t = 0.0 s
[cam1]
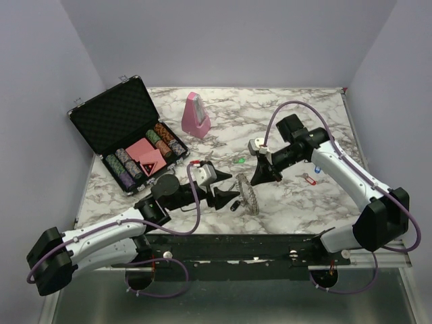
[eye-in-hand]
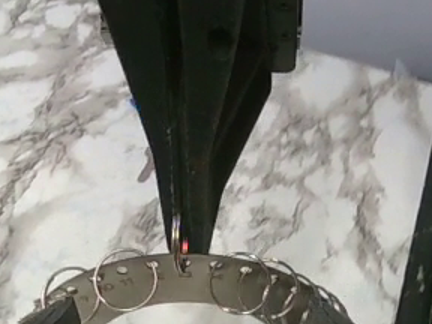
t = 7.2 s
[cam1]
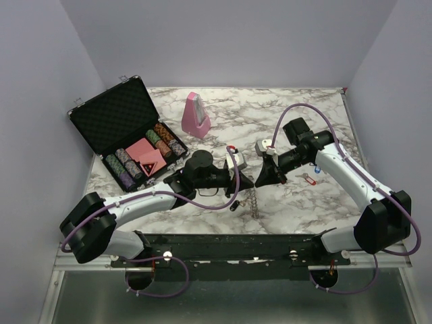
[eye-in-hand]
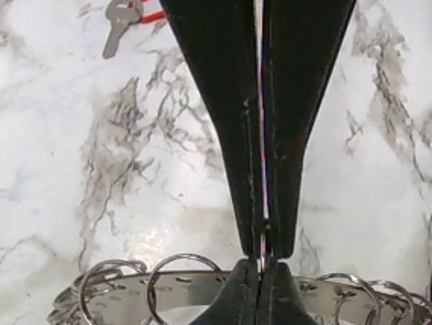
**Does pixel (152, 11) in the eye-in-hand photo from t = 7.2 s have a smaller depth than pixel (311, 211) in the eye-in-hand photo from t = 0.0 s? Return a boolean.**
true

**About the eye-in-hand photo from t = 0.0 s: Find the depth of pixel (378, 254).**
46.6 cm

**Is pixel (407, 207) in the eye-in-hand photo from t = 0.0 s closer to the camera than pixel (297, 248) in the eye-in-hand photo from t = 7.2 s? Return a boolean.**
false

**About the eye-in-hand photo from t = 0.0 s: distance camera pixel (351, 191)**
52.0 cm

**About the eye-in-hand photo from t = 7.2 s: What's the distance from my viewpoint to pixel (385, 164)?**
37.9 cm

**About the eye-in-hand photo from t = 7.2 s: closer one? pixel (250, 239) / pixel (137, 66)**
pixel (250, 239)

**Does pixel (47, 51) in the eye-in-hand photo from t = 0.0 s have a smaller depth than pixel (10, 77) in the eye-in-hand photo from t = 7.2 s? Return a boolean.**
false

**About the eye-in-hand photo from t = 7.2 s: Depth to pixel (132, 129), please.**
37.9 cm

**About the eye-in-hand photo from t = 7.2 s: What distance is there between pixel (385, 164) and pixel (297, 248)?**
8.7 cm

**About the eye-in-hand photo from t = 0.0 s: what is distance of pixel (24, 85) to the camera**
59.4 cm

